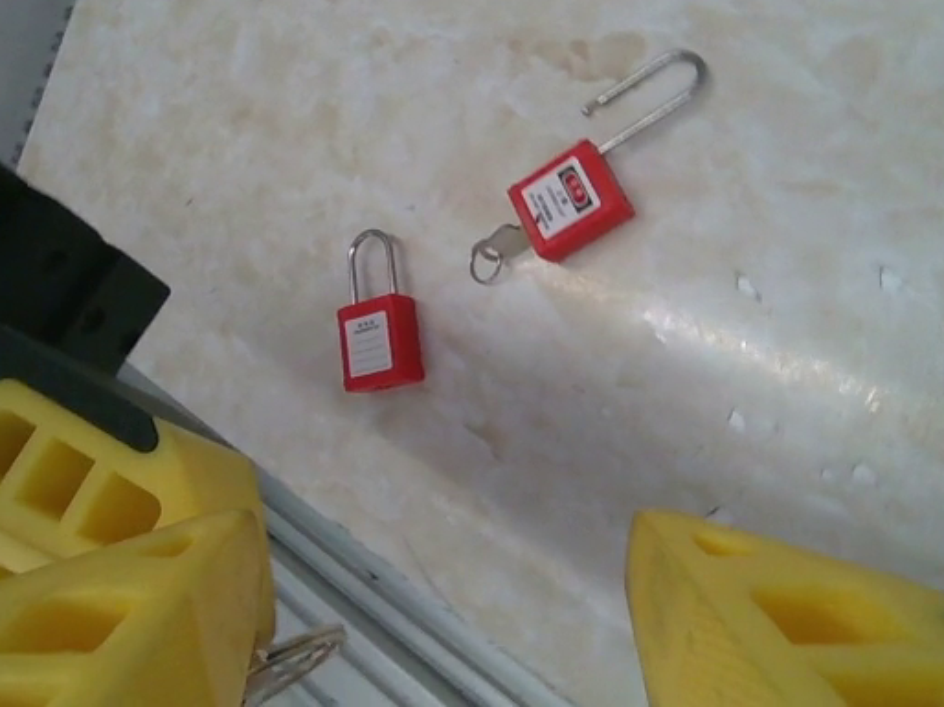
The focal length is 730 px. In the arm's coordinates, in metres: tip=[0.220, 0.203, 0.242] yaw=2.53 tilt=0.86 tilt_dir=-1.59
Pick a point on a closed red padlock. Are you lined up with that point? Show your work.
Closed red padlock: pixel (379, 331)
Where the gripper would land if lowered vertically: (764, 473)
Error right in the image ≈ -0.174 m
Error up in the image ≈ 0.069 m
Image right, in the arm's axes = (cos(yaw), sin(yaw)) = (cos(2.53), sin(2.53)) = (-0.819, 0.574)
Image up, in the arm's axes = (-sin(yaw), cos(yaw)) = (-0.574, -0.819)
Move = error right × image right + error up × image up = -0.174 × (-0.819, 0.574) + 0.069 × (-0.574, -0.819) = (0.103, -0.156) m
Goal = tip + move = (0.220, 0.203) + (0.103, -0.156) = (0.323, 0.047) m
Distance to move = √(0.103² + (-0.156)²) = 0.187 m
Lined up (within 0.02 m)? 0.187 ≥ 0.02, so no
